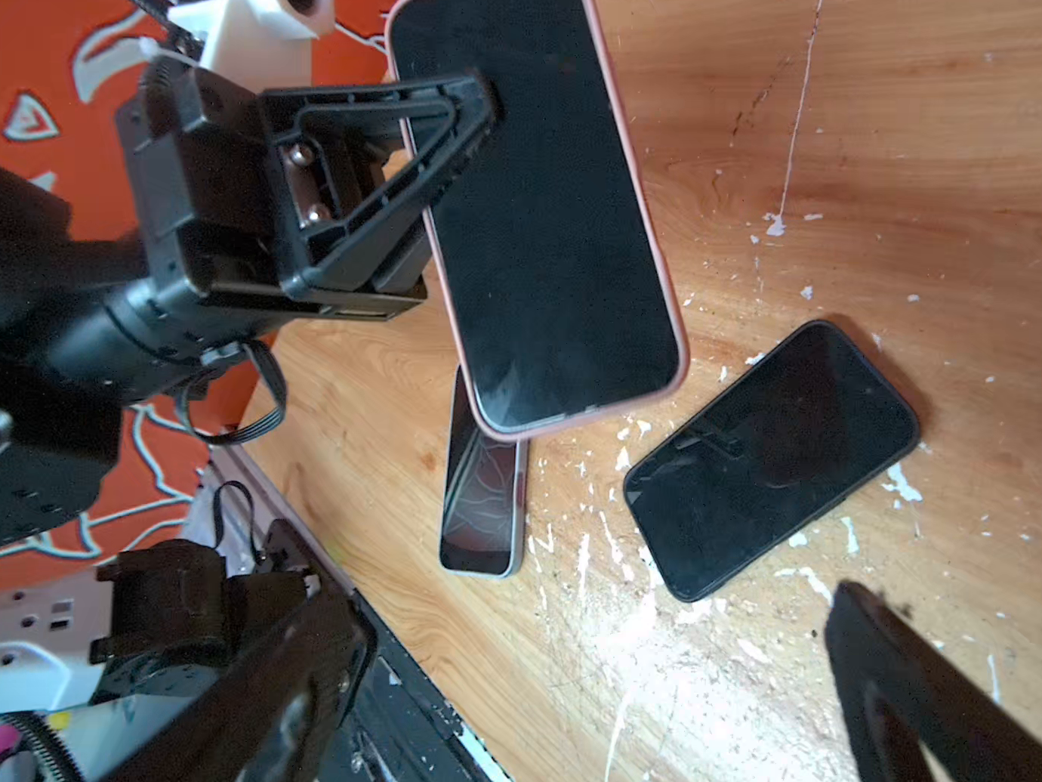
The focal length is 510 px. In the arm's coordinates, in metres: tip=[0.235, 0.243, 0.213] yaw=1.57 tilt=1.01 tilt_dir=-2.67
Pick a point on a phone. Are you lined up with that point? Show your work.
Phone: pixel (541, 196)
Where the gripper would land if it went straight down: (823, 566)
Offset right in the picture ≈ -0.030 m
Offset up in the picture ≈ 0.108 m
Picture right, in the arm's axes = (cos(yaw), sin(yaw)) = (cos(1.57), sin(1.57)) = (0.001, 1.000)
Picture up, in the arm's axes = (-sin(yaw), cos(yaw)) = (-1.000, 0.001)
Move = offset right × picture right + offset up × picture up = -0.030 × (0.001, 1.000) + 0.108 × (-1.000, 0.001) = (-0.108, -0.030) m
Target = tip + move = (0.235, 0.243) + (-0.108, -0.030) = (0.127, 0.213) m
Length of the move = √((-0.108)² + (-0.030)²) = 0.112 m
Lined up (within 0.02 m)? 0.112 ≥ 0.02, so no
